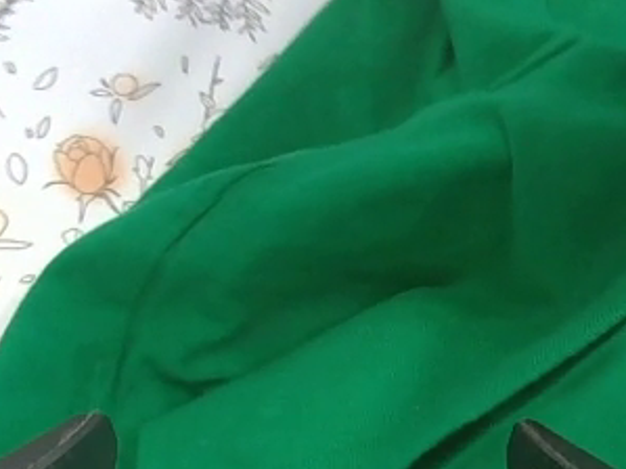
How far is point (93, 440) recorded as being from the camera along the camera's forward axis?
0.135m

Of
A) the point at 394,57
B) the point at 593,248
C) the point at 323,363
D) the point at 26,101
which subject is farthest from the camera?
the point at 394,57

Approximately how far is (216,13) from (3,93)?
0.073 metres

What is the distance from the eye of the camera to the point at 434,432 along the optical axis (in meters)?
0.173

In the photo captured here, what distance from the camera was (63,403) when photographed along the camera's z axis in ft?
0.646

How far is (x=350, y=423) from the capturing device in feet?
0.594

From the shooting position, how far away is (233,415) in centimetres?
19.3

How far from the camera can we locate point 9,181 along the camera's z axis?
0.244m

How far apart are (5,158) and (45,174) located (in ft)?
0.041

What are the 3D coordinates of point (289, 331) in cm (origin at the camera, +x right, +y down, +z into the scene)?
(-0.6, 2.5, 20.9)

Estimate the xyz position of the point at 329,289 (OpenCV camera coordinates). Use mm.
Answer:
(4, 14, 205)

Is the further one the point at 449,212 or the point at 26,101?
the point at 26,101

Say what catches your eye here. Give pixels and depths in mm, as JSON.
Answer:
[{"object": "green shirt", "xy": [350, 373], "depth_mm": 188}]

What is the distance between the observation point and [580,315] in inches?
6.48

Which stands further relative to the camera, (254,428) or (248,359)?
(248,359)

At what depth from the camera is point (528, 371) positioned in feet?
0.540

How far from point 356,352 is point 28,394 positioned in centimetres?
8.0

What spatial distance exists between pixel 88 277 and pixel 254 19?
0.393ft
